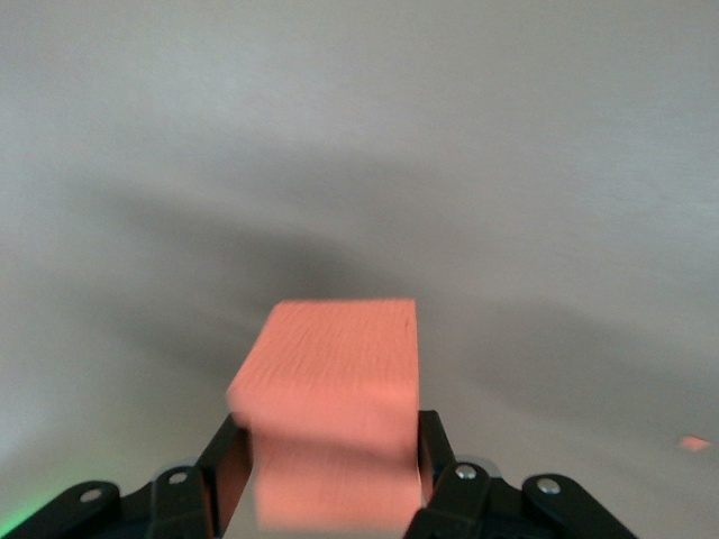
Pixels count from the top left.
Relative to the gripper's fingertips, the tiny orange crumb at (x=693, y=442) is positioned 24 centimeters right, 8 centimeters down and 13 centimeters forward.
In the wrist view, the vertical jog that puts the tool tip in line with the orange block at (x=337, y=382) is 3 centimeters up.
